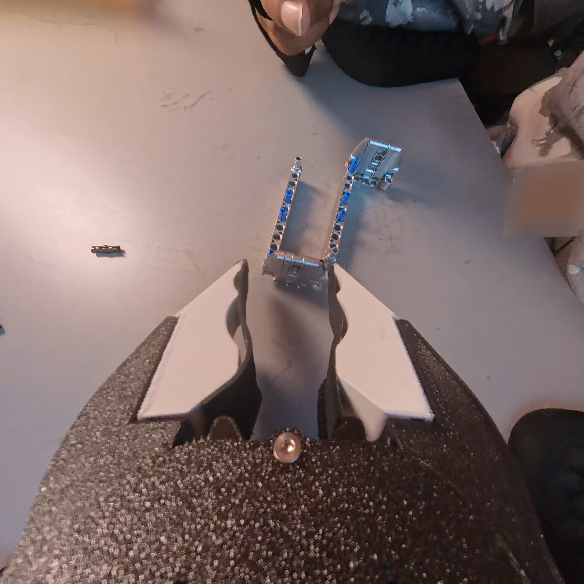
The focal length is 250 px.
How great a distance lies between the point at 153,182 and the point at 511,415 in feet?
1.004

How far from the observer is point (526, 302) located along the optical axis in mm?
200

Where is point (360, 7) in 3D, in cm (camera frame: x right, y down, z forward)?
(6.6, -27.5, 23.7)

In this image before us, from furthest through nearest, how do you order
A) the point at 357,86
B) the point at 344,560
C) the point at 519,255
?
the point at 357,86, the point at 519,255, the point at 344,560

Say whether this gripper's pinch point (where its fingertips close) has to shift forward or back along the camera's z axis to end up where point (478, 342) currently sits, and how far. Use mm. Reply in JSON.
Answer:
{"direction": "forward", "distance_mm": 30}

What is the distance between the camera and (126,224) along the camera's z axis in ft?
0.561

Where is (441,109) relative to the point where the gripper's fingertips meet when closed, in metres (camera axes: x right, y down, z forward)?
(0.159, -0.179, 0.108)

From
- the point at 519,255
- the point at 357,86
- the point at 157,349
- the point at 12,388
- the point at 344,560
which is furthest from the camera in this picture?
the point at 357,86

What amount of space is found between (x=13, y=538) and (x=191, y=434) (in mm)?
143

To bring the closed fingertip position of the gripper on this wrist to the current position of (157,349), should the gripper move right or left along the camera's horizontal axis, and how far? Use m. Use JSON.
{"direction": "left", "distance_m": 0.044}

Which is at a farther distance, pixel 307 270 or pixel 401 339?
pixel 307 270

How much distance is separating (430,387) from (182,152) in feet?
0.746

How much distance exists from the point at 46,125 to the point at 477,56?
0.433 meters

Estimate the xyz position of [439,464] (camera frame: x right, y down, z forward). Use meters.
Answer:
(0.032, 0.037, 0.053)

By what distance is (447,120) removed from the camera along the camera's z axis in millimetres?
257

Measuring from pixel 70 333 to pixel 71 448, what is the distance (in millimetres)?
122

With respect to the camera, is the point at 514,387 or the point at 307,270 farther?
the point at 514,387

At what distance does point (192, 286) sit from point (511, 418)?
0.235m

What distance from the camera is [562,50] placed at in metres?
0.295

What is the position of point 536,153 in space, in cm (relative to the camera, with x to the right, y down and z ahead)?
(23.4, -13.2, 23.5)

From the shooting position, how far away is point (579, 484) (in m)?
0.142

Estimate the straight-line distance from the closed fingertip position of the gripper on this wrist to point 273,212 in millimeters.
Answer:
64

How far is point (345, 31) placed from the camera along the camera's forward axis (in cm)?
24.8

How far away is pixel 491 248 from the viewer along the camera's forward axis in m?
0.212

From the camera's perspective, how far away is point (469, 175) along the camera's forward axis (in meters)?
0.236

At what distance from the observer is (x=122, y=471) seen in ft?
0.169

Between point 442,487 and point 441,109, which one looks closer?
point 442,487
